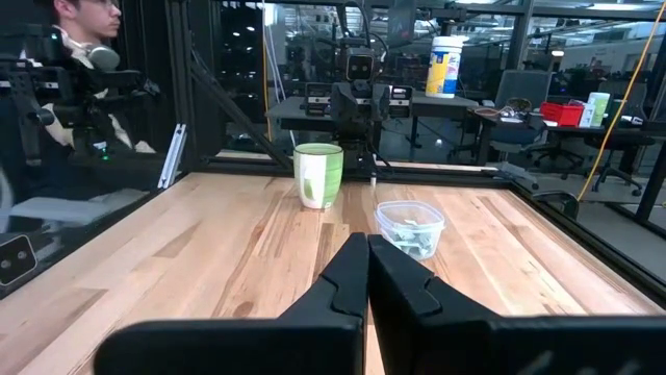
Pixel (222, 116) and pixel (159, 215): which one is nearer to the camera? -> Pixel (159, 215)
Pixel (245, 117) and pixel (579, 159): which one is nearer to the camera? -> Pixel (245, 117)
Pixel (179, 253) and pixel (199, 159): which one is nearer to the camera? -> Pixel (179, 253)
